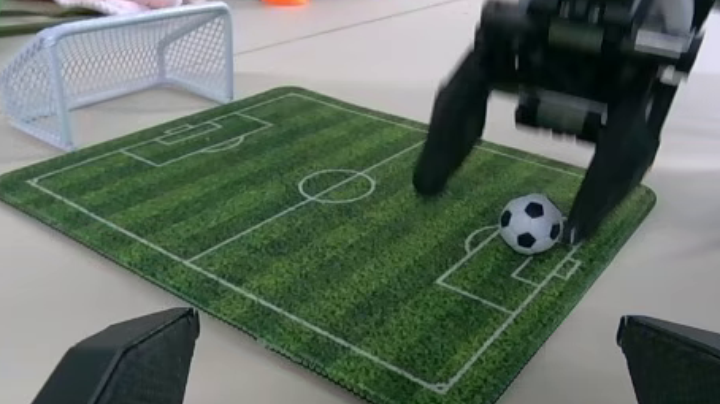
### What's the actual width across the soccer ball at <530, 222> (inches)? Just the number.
0.9

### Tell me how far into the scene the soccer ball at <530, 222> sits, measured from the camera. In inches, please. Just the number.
9.4

